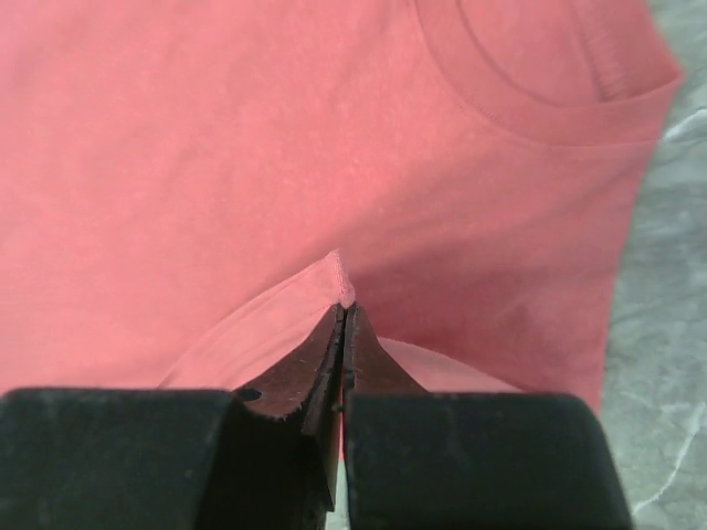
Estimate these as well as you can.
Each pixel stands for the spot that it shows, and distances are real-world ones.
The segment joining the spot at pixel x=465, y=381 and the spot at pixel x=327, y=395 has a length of 6.9 inches.
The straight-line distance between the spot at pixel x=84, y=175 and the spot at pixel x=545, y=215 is 10.6 inches.
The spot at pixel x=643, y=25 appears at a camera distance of 7.7 inches.
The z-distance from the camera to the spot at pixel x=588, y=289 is 8.7 inches.
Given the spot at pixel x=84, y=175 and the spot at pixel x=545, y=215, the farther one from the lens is the spot at pixel x=84, y=175.
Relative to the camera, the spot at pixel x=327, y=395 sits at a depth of 3.0 inches.
